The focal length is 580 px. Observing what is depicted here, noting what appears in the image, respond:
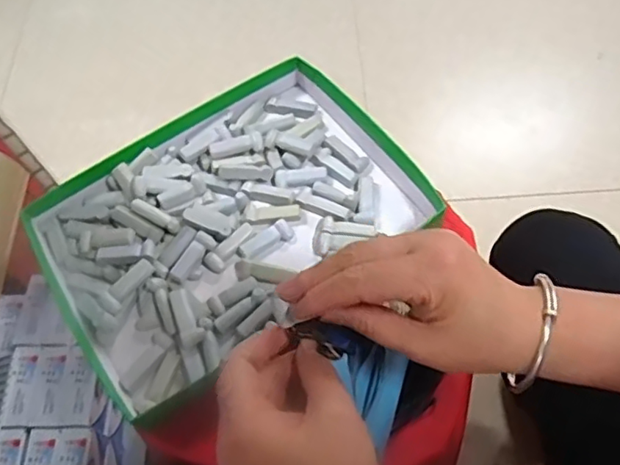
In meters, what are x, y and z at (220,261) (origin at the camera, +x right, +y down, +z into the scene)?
(-0.078, 0.025, 0.515)

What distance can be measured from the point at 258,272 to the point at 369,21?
1.068m

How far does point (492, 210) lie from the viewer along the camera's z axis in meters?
1.067

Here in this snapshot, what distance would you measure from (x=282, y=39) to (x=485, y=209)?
0.619 m

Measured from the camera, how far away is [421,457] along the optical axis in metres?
0.420

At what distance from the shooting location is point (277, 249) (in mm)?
519

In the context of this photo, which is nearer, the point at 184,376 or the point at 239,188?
the point at 184,376

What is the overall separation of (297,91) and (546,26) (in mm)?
951

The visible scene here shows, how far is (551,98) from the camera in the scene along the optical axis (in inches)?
46.36

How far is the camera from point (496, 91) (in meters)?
1.188

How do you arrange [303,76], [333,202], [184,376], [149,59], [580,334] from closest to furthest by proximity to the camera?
[580,334] < [184,376] < [333,202] < [303,76] < [149,59]

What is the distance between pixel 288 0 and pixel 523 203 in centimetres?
72.5

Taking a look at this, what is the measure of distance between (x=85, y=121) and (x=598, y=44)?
1112mm

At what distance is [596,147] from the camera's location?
1.118m

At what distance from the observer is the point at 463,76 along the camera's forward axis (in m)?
1.250

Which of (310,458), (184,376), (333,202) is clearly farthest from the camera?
(333,202)

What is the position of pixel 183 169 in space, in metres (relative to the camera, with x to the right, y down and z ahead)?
(-0.119, -0.059, 0.550)

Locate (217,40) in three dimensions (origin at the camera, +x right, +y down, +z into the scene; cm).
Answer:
(-20.9, -43.2, 131.6)

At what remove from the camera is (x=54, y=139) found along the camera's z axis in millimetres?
1206

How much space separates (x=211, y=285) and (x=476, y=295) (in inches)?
10.75

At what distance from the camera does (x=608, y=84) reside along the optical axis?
120.6 centimetres

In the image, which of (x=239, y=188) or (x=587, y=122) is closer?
(x=239, y=188)

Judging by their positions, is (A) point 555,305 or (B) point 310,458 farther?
(A) point 555,305
